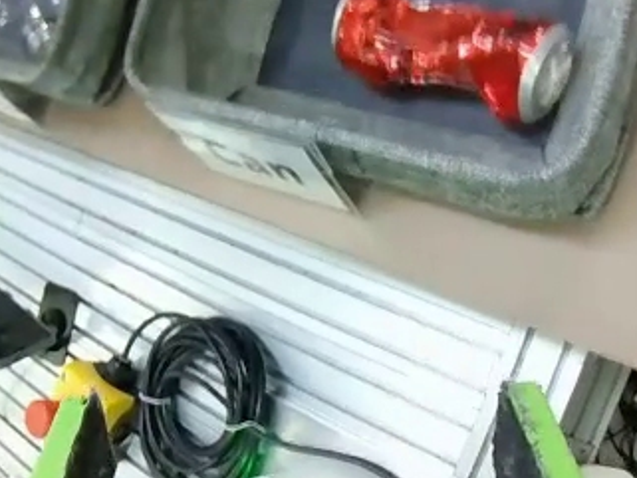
The depth of the point at (383, 129) is 16.5 inches.
From where the picture was taken, the point at (316, 469) is about 21.3 inches away.
The scene depth at the point at (503, 239) is 15.2 inches.
Out of the point at (6, 332) and the point at (122, 143), the one further from the camera is the point at (6, 332).
Of the point at (10, 403) and the point at (346, 191), the camera is closer to the point at (346, 191).
In the real scene, the point at (503, 239) and the point at (6, 332) are separated by 19.5 inches, point to point.
